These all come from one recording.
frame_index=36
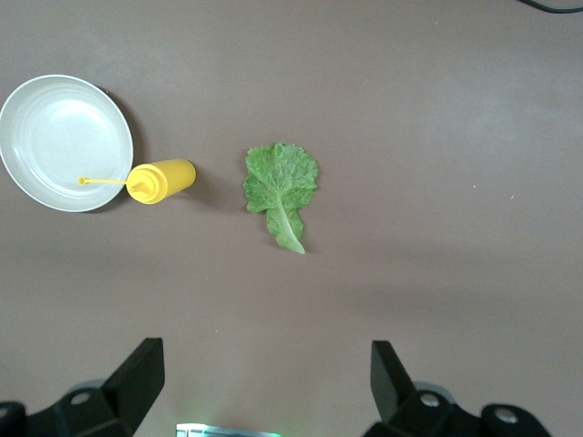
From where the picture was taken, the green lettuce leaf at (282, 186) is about 53.8 cm away.
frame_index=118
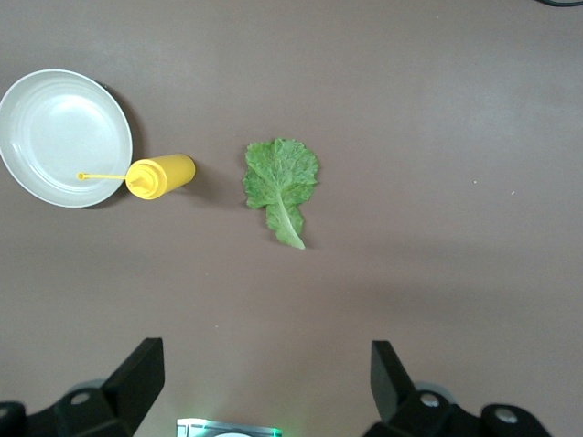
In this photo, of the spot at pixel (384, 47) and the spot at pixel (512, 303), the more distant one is the spot at pixel (512, 303).
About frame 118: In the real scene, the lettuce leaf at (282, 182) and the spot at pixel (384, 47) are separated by 24.6 cm, point to point.
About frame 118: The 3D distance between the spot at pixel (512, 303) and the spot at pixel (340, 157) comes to 39.2 cm.
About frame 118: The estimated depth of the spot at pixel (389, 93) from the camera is 52.6 cm.
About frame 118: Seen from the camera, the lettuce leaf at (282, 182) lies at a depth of 53.7 cm.
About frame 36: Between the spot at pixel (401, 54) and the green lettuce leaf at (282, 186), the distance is 26.2 cm.
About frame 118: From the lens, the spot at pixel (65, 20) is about 50.7 cm away.
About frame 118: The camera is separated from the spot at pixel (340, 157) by 54.8 cm.
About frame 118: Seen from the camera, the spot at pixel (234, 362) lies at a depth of 62.9 cm.
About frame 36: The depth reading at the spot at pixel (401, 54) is 51.6 cm.
